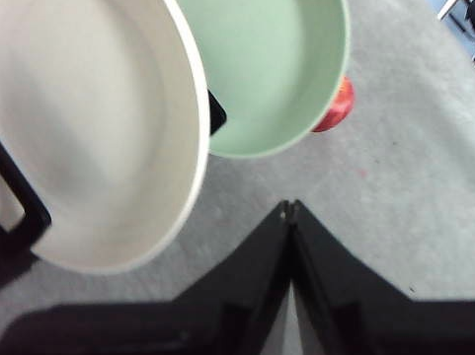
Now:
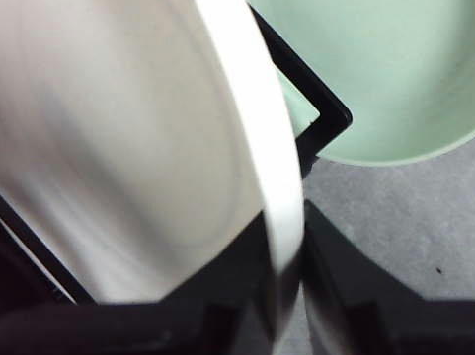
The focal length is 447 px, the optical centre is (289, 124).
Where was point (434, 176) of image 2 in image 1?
[288, 186]
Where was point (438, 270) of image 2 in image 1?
hidden
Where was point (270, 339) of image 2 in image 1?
on the gripper
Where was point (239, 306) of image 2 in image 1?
on the gripper
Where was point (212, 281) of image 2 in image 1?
on the gripper
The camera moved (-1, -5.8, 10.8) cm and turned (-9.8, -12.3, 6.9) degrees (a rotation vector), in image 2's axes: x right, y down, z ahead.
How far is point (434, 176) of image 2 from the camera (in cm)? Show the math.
Same point in image 1: (288, 186)
Lens distortion: small
With the camera's turn undone = (288, 186) rotated by (9.8, 12.3, -6.9) degrees = (388, 103)
Shift in y = 103 - 176 = -73 px
Pixels from centre = 103 - 124 = -21 px
Depth = (focal length · move down - pixels from centre · move ahead) / shift = (447 · (-5.8) - (-21) · 10.8) / (-73) = (-2592.6 - (-226.8)) / (-73) = -2365.8 / (-73) = 32.4 cm
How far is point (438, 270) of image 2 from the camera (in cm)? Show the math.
Same point in image 1: hidden, so can't triangulate
Depth by eye ≈ 30.1 cm
